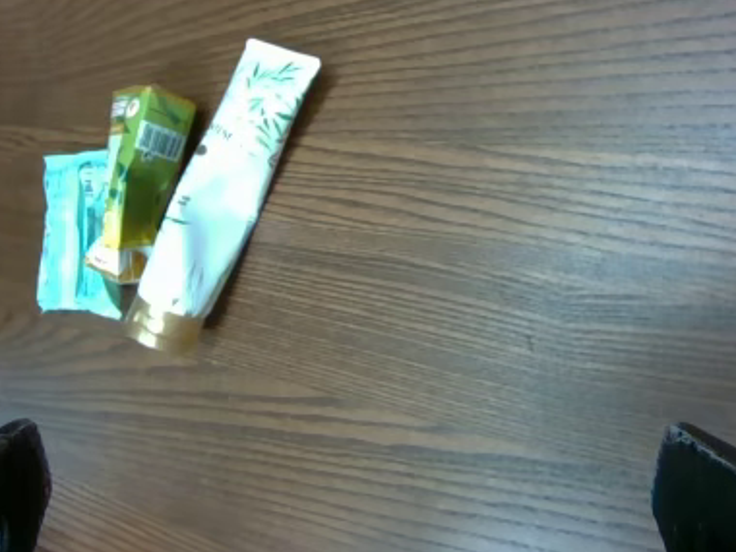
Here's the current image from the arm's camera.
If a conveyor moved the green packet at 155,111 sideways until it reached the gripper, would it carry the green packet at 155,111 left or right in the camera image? right
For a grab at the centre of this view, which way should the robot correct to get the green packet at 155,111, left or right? left
